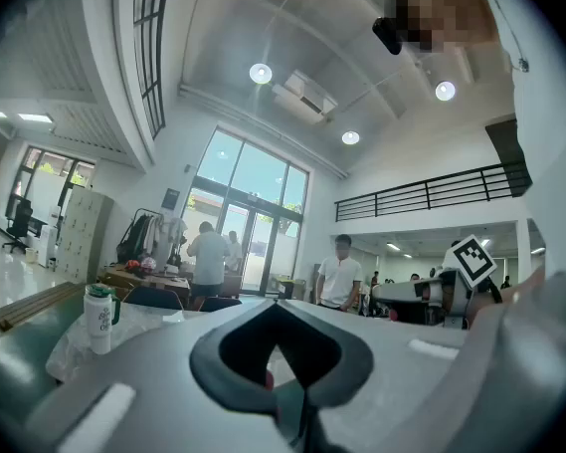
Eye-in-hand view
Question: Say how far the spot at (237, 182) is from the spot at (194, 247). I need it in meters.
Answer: Around 2.579m, point to point.

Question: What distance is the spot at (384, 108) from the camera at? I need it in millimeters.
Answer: Close to 3487mm.

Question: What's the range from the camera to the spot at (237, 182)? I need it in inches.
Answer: It's 156.0in away.

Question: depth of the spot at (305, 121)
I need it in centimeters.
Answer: Estimated at 393.4cm.

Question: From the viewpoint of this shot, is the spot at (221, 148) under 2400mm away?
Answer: no

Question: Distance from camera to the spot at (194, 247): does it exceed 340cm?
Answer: no

